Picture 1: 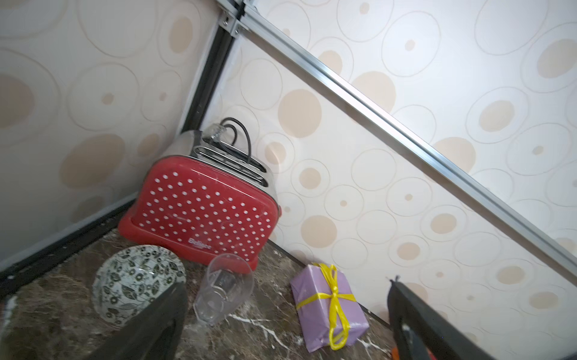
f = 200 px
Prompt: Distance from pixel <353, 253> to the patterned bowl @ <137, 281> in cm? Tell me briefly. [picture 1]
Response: roughly 52 cm

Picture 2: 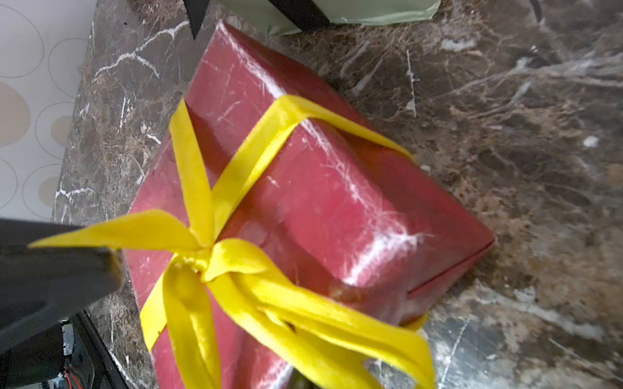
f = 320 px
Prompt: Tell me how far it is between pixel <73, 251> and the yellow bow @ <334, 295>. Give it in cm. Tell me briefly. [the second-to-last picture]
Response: Roughly 48 cm.

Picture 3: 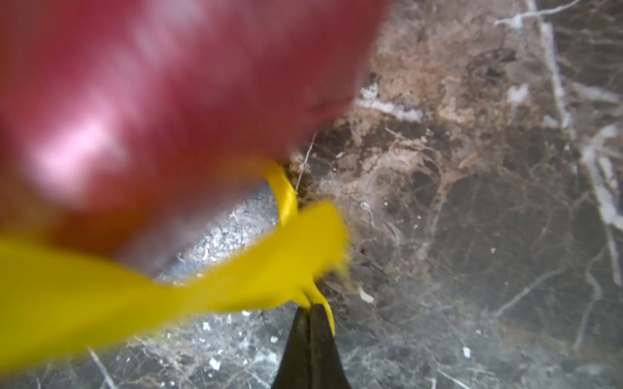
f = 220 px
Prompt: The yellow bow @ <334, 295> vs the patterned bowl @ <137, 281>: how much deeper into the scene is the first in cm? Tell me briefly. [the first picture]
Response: Roughly 12 cm farther from the camera.

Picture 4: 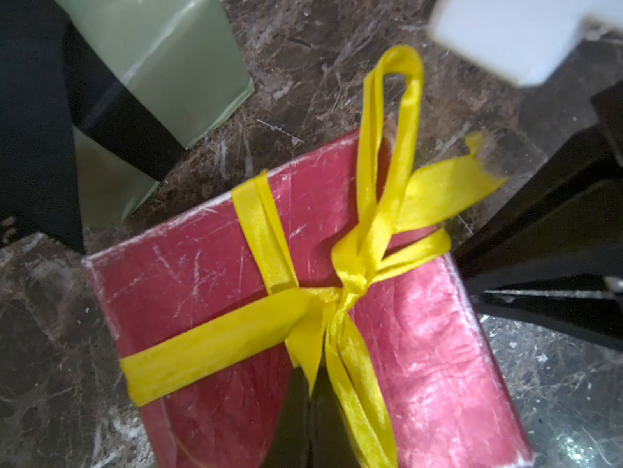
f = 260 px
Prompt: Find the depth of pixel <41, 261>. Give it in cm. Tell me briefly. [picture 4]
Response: Its depth is about 17 cm.

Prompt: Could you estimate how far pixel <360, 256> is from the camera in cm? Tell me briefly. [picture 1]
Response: 60 cm, roughly.

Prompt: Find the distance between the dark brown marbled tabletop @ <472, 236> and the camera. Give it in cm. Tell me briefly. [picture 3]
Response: It's 10 cm away.

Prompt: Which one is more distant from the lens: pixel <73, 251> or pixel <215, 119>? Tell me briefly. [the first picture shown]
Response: Pixel <215, 119>, it's more distant.

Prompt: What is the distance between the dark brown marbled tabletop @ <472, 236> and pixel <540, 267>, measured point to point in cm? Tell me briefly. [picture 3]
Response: About 4 cm, straight-line.

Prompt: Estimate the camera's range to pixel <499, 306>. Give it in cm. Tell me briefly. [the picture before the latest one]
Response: I'd estimate 10 cm.

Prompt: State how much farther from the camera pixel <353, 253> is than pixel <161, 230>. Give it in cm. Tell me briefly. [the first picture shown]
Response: Around 23 cm deeper.

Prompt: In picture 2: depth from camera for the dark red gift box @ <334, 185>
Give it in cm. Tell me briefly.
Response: 9 cm or so.

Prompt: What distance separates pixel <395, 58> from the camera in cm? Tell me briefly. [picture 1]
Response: Estimated at 41 cm.

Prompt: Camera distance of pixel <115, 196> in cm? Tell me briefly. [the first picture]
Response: 44 cm from the camera.

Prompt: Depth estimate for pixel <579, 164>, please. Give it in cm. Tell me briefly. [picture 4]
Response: It's roughly 9 cm from the lens.

